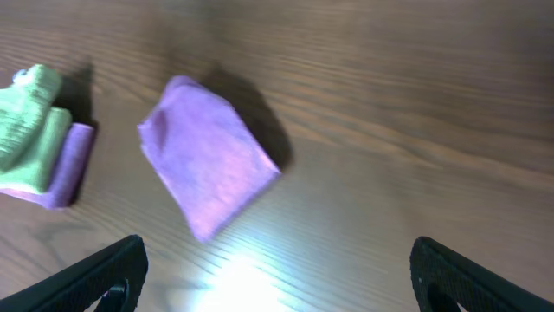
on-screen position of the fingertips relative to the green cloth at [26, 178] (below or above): below
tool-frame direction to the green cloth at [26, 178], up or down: down
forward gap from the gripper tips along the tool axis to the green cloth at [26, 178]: 22.4 cm
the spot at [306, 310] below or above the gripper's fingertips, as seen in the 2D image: below
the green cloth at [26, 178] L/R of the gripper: left
